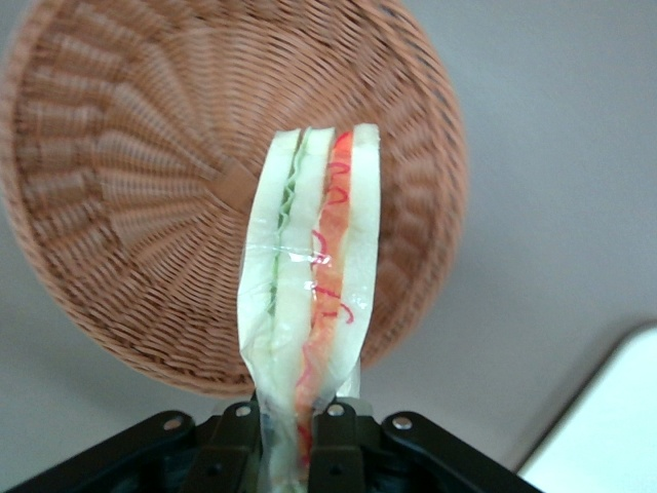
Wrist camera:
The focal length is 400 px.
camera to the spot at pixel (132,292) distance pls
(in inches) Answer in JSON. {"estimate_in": 11.9}
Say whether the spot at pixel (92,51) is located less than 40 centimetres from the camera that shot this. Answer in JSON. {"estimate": true}
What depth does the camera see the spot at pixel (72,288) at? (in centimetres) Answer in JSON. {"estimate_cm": 27.8}
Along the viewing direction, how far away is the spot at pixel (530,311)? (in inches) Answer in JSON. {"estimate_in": 12.1}
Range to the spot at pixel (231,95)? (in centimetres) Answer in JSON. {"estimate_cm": 26.8}
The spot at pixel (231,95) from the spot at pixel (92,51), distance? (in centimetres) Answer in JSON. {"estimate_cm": 8.7}
